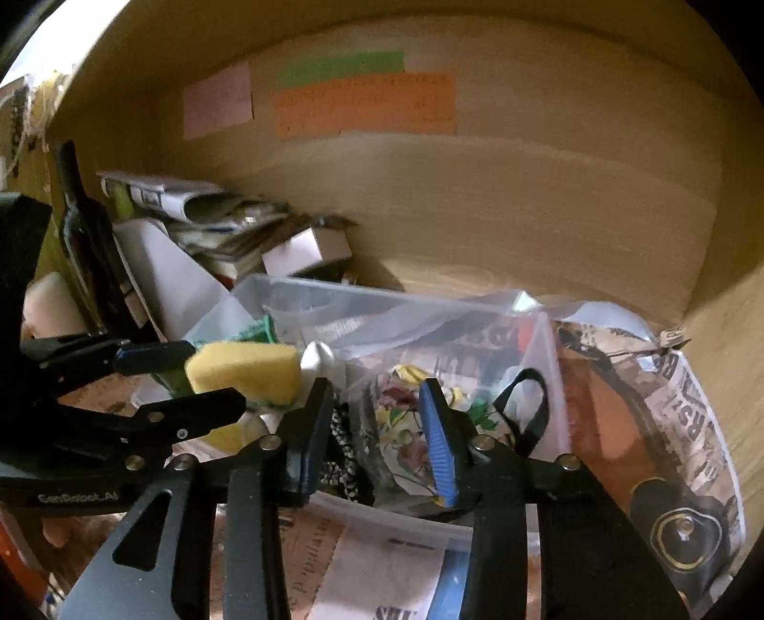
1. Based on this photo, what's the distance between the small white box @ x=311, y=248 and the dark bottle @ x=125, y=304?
226 mm
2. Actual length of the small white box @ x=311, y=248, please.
95 mm
